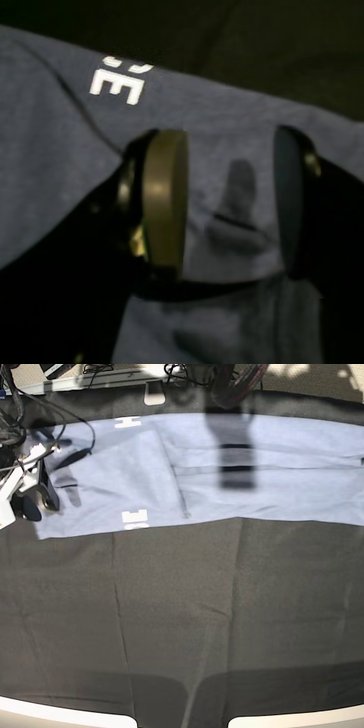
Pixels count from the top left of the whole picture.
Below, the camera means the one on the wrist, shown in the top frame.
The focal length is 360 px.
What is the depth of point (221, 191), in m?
0.242
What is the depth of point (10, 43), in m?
0.274
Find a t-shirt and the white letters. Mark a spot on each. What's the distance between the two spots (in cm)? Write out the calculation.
T-shirt: pixel (4, 150), depth ≈ 25.7 cm
White letters: pixel (119, 82), depth ≈ 26.5 cm
Offset in the image plane ≈ 9.4 cm
Depth offset = 26.5 - 25.7 = 0.8 cm
Straight-line distance = √(offset in the image plane² + depth offset²) = √(9.4² + 0.8²) = 9.4 cm
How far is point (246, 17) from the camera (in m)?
0.282
